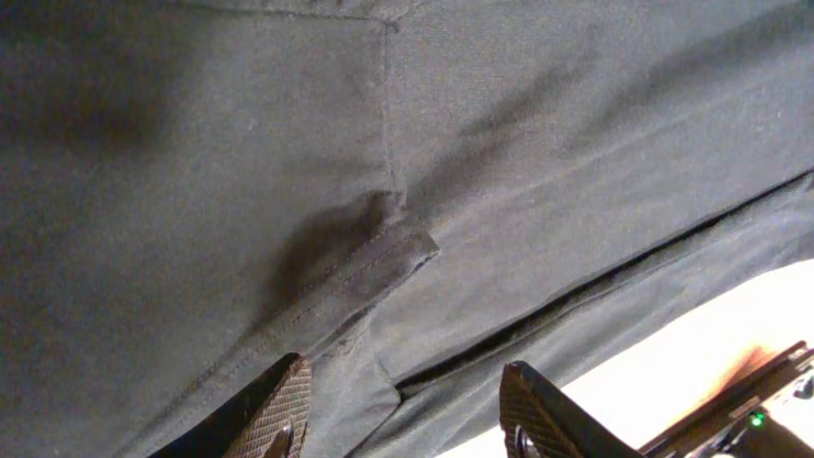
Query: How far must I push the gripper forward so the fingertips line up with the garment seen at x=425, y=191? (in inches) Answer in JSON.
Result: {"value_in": 3.2}
